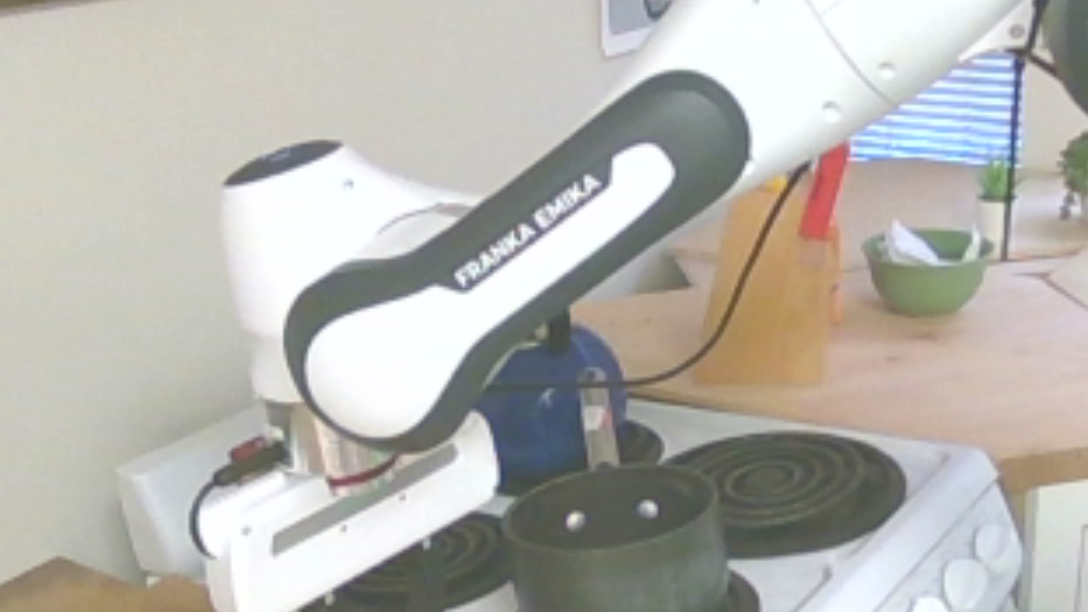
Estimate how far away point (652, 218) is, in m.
0.624
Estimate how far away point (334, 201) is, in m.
0.741
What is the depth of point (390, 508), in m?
0.852
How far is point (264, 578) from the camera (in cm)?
79.7
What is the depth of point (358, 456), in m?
0.796
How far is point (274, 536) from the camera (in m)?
0.798
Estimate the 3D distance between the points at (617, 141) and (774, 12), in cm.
9.0
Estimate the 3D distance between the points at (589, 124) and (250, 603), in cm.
35.0
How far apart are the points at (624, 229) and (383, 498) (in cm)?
29.6
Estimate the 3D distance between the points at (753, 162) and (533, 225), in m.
0.104
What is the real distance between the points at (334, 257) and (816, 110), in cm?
27.7
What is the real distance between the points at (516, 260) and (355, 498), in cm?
25.6
